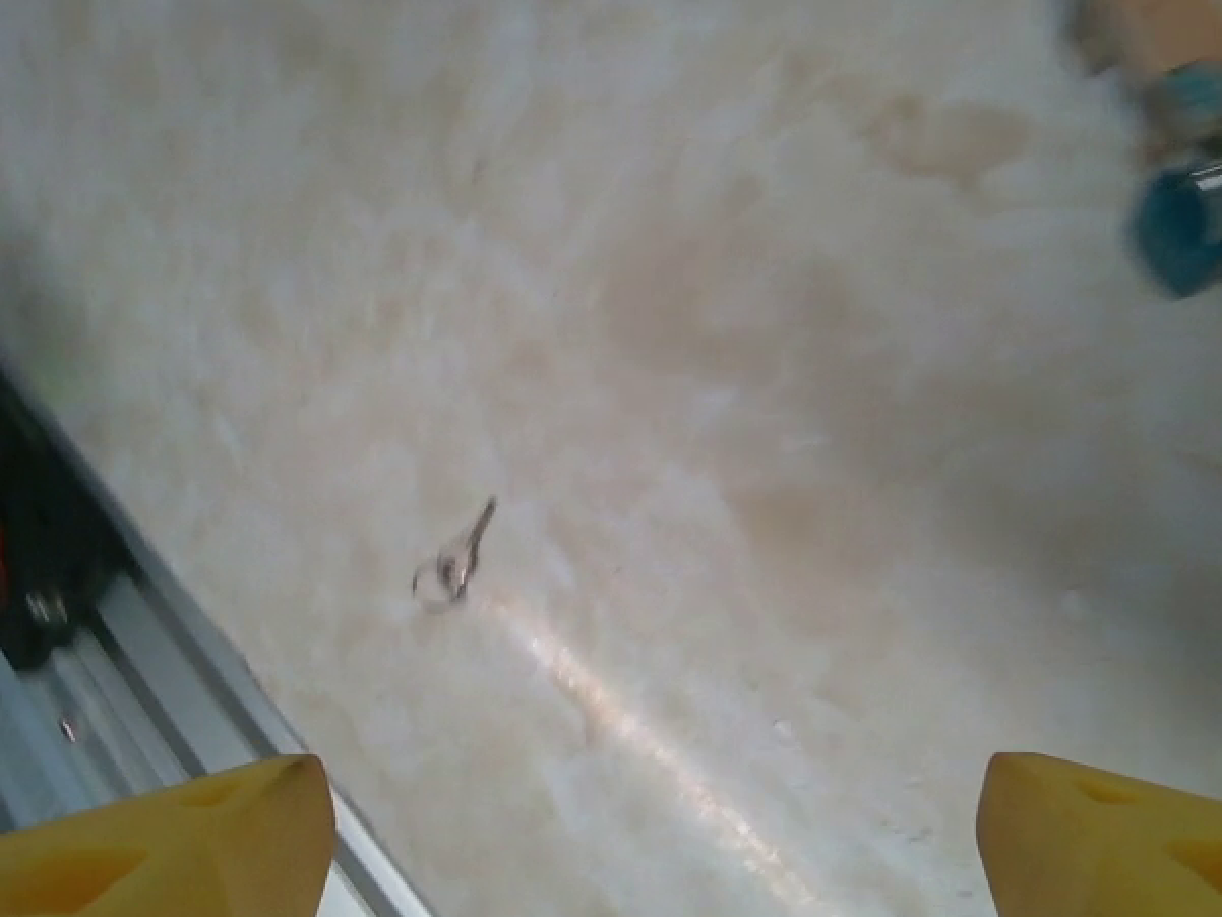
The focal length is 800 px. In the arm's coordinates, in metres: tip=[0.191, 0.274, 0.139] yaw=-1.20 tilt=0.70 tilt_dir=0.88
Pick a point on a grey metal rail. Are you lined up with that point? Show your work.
Grey metal rail: at (123, 686)
Where the gripper would land if lowered vertically: (839, 691)
Error right in the image ≈ -0.279 m
Error up in the image ≈ -0.009 m
Image right, in the arm's axes = (cos(yaw), sin(yaw)) = (cos(-1.20), sin(-1.20)) = (0.362, -0.932)
Image up, in the arm's axes = (-sin(yaw), cos(yaw)) = (0.932, 0.362)
Move = error right × image right + error up × image up = -0.279 × (0.362, -0.932) + (-0.009) × (0.932, 0.362) = (-0.109, 0.257) m
New position = tip + move = (0.191, 0.274) + (-0.109, 0.257) = (0.082, 0.531) m
Length of the move = √((-0.109)² + 0.257²) = 0.279 m
Lined up (within 0.02 m)? 0.279 ≥ 0.02, so no
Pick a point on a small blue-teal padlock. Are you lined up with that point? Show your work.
Small blue-teal padlock: at (1190, 198)
Where the gripper would land if lowered vertically: (839, 691)
Error right in the image ≈ 0.083 m
Error up in the image ≈ 0.109 m
Image right, in the arm's axes = (cos(yaw), sin(yaw)) = (cos(-1.20), sin(-1.20)) = (0.362, -0.932)
Image up, in the arm's axes = (-sin(yaw), cos(yaw)) = (0.932, 0.362)
Move = error right × image right + error up × image up = 0.083 × (0.362, -0.932) + 0.109 × (0.932, 0.362) = (0.132, -0.038) m
New position = tip + move = (0.191, 0.274) + (0.132, -0.038) = (0.323, 0.236) m
Length of the move = √(0.132² + (-0.038)²) = 0.137 m
Lined up (within 0.02 m)? 0.137 ≥ 0.02, so no
